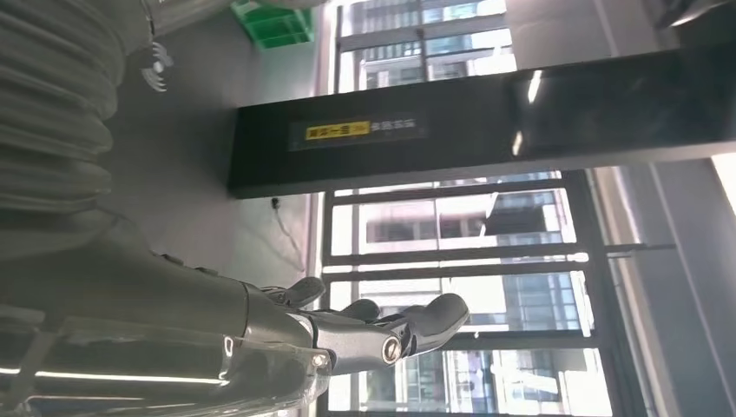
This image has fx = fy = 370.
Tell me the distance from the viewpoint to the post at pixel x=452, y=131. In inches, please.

Around 20.4 in.

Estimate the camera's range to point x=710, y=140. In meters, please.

I'd say 0.448 m.

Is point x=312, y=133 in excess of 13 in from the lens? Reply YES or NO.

YES

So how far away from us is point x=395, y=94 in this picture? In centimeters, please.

That's 55.8 cm.

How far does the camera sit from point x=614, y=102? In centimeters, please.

I'd say 48.6 cm.

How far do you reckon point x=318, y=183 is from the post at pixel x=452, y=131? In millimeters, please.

202 mm

